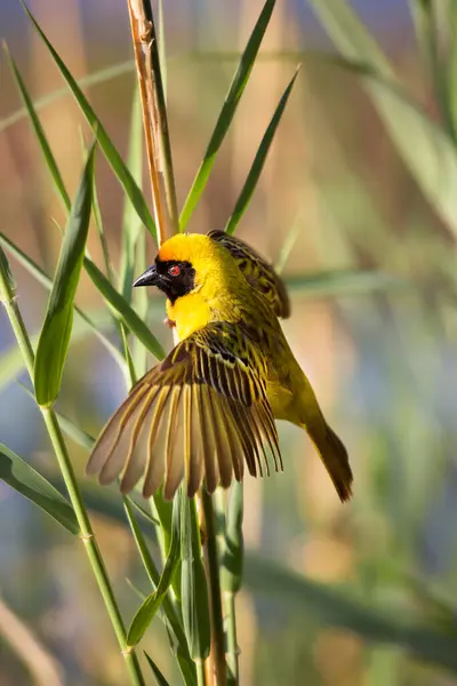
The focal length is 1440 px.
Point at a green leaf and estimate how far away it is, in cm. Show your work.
Position in the image: (64, 295)
Edge pixels: (41, 405), (94, 146)
Apparent size = √((94 − 41)² + (405 − 146)²) = 264 px
Physical size ≈ 8.8 cm
Distance from the camera = focal length × physical size ÷ apparent size = 1440 × 8.8 ÷ 264 = 48.0 cm
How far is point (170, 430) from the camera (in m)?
0.511
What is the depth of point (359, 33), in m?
0.709
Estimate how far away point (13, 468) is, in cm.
49.7
